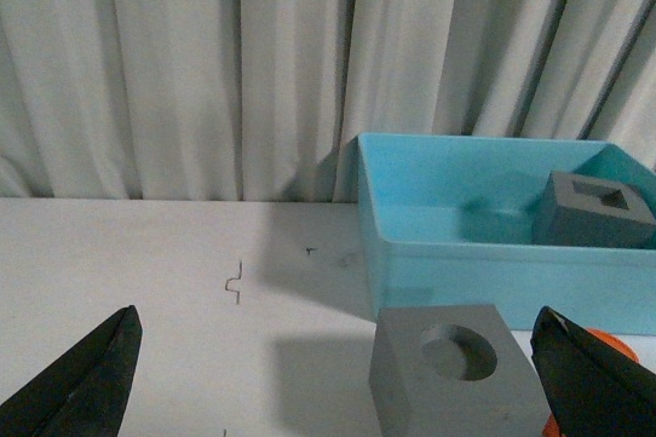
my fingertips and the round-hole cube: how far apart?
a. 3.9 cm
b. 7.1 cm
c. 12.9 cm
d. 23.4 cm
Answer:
d. 23.4 cm
